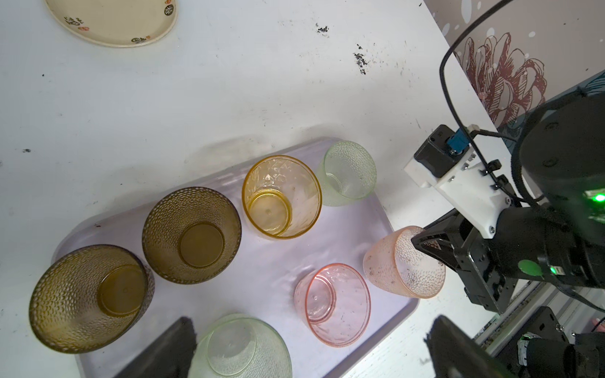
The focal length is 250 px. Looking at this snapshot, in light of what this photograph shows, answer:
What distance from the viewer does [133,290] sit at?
0.868 feet

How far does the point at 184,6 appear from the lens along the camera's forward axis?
39.3 centimetres

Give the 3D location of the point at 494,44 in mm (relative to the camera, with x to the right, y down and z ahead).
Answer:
(448, -315, 557)

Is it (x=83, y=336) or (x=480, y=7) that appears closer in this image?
(x=83, y=336)

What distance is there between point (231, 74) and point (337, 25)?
251 millimetres

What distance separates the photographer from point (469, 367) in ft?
0.23

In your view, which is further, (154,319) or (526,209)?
(154,319)

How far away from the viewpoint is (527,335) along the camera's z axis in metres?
0.39

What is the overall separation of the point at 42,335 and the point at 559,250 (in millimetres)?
369

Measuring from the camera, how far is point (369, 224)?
37.9 centimetres

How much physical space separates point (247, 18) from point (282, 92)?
5.61 inches

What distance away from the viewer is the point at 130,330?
10.20 inches

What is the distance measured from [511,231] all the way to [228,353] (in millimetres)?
238

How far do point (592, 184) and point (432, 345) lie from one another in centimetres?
10.9

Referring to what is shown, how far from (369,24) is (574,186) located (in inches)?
20.31

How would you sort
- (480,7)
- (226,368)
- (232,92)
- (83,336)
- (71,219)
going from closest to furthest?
(226,368) < (83,336) < (71,219) < (232,92) < (480,7)

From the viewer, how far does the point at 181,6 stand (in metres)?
0.39

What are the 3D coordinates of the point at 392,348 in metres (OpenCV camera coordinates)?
(0.124, 0.206, 0.337)

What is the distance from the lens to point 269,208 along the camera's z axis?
0.34m

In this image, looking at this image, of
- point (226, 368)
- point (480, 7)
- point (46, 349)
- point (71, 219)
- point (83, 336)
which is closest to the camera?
point (226, 368)

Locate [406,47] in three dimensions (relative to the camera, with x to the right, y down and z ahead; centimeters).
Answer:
(23.1, -29.3, 53.5)

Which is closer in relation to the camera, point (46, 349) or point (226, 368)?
point (226, 368)

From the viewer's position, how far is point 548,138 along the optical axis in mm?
140
